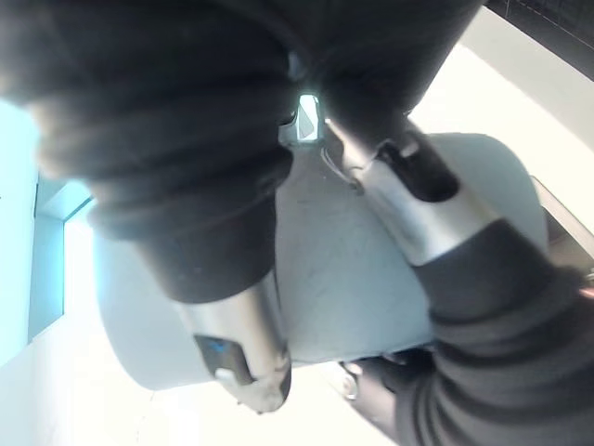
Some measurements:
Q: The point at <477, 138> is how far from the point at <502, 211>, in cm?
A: roughly 2.6 centimeters
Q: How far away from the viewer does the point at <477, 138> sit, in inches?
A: It's about 3.7 inches away.
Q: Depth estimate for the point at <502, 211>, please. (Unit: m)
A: Maybe 0.089 meters.
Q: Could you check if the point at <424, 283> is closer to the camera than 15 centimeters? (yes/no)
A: Yes
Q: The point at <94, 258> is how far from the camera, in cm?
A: Around 8.3 centimeters.
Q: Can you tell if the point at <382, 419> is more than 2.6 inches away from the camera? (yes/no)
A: Yes
